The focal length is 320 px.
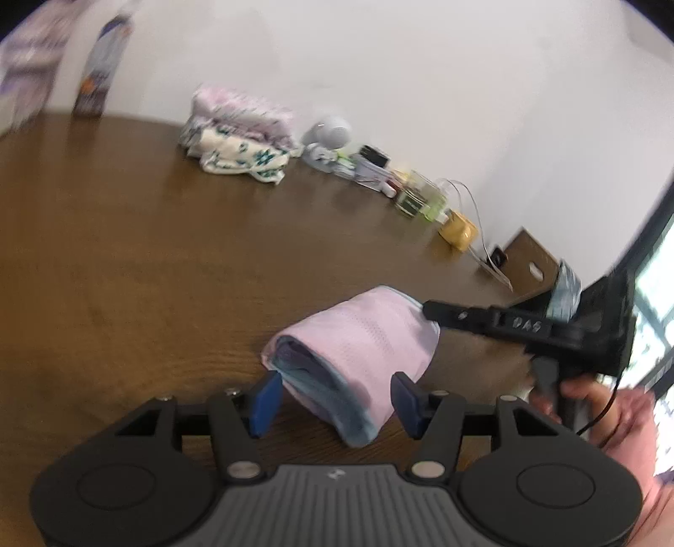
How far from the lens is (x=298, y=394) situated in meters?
0.203

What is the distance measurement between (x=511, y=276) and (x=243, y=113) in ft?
4.418

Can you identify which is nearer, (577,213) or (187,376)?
(187,376)

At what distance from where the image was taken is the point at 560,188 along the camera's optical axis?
1.216m

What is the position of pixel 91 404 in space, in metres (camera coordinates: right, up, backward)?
(-0.130, -0.053, -0.122)

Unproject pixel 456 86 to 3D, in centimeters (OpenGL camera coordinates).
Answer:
(36.2, 66.6, -72.9)

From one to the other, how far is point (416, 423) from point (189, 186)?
1.197 ft

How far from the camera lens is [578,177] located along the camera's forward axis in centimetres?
114.1

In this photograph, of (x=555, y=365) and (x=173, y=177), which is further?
(x=173, y=177)

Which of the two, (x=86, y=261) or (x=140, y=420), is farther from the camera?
(x=86, y=261)

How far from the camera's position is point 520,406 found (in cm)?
8.6

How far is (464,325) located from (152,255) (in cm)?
26.4

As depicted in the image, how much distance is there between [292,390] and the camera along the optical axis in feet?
0.668

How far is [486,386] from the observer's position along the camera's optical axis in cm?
35.2

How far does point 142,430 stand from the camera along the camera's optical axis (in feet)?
0.249

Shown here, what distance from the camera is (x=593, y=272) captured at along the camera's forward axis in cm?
121.0

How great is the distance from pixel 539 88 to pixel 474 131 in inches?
17.73

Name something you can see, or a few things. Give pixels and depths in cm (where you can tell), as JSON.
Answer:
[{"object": "brown wooden table", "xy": [127, 261], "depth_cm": 20.4}, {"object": "folded pink garment", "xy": [358, 349]}, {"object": "bottle", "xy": [99, 63]}]
